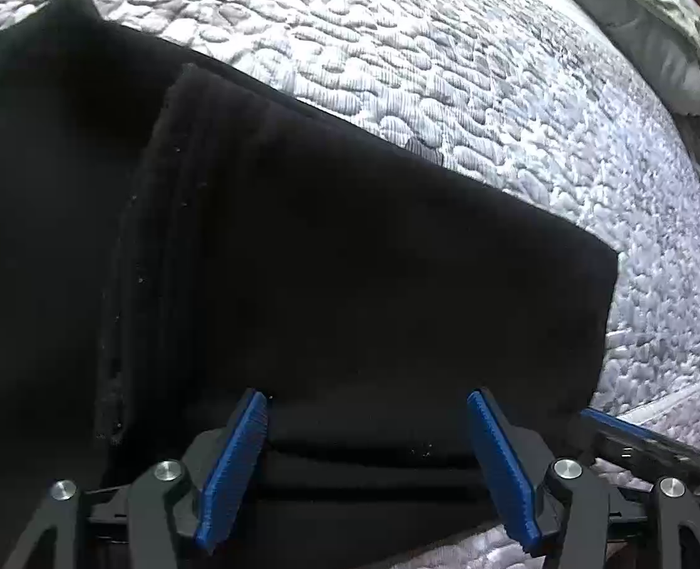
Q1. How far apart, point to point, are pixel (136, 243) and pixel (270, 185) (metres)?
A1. 0.049

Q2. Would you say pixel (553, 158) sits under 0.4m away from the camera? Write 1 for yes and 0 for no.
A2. 1

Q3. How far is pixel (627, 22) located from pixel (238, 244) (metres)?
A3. 0.959

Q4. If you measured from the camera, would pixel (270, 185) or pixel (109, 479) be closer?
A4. pixel (109, 479)

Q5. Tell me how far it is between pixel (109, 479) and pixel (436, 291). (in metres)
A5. 0.143

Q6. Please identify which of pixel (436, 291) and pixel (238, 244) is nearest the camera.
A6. pixel (238, 244)

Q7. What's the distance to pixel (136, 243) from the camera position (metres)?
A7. 0.108

